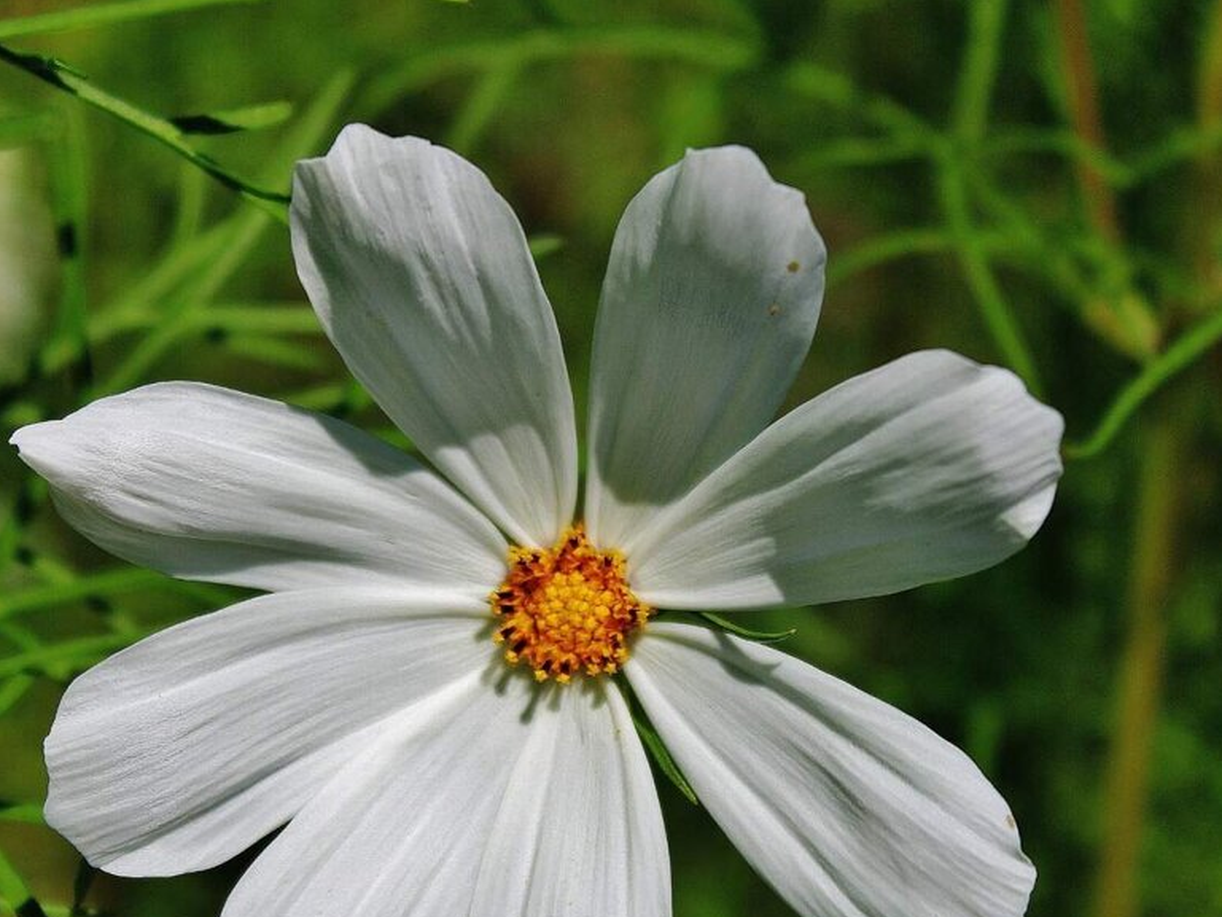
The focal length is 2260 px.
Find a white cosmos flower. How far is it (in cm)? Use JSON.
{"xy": [564, 600], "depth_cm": 17.7}
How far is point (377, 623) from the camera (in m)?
0.173
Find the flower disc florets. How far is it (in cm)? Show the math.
Location: (567, 608)
Endpoints: (489, 599), (646, 618)
Size in pixels = sqrt((646 - 489)**2 + (618 - 599)**2) = 158 px
True size ~ 1.2 cm
Depth = focal length * true size / size in pixels = 2260 * 1.2 / 158 = 17.2 cm
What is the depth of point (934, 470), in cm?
15.3
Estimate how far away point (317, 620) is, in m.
0.168
